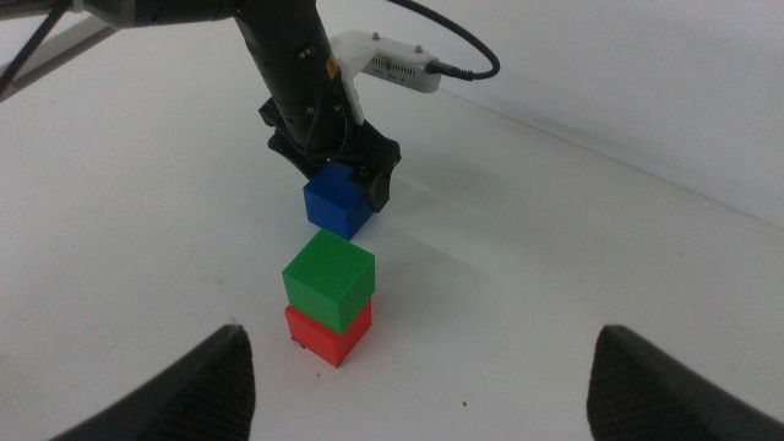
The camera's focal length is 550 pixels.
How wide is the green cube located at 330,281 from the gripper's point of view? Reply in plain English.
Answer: About 2.6 in.
